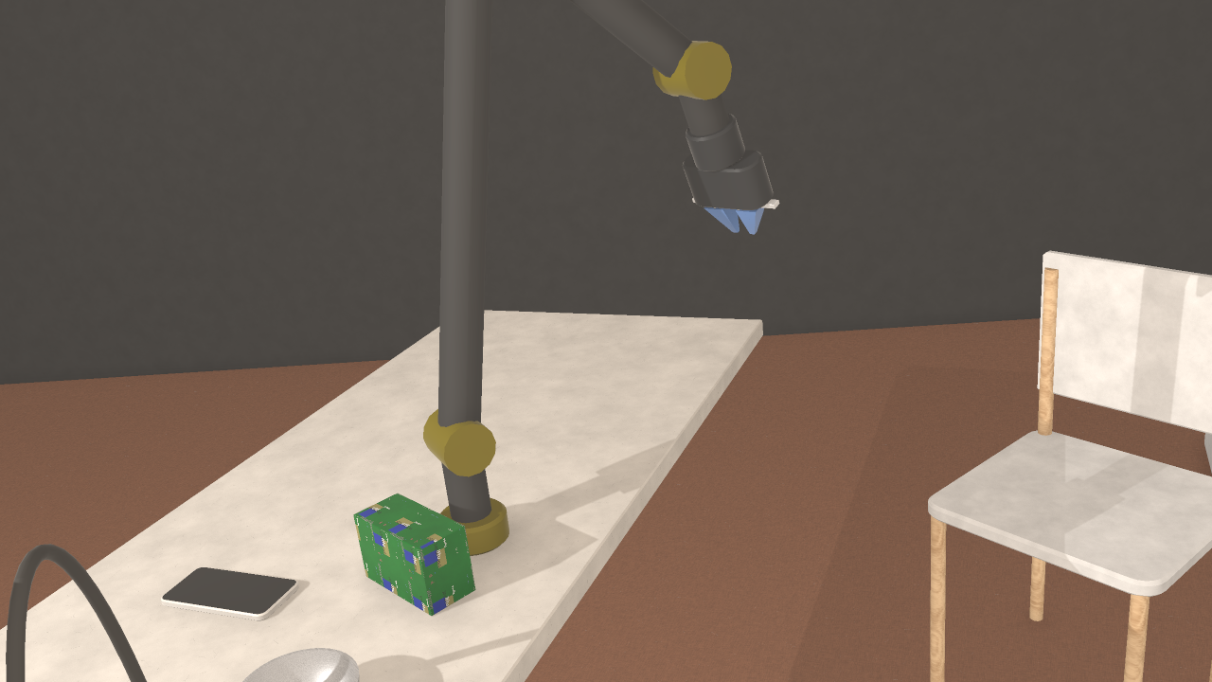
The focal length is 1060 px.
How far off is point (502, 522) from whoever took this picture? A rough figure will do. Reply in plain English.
I'd say 47in.

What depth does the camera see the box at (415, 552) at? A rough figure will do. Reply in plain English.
It's about 42in away.

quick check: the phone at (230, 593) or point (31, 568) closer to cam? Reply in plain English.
It's point (31, 568).

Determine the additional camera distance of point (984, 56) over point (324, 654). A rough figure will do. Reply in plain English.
My estimate is 109in.

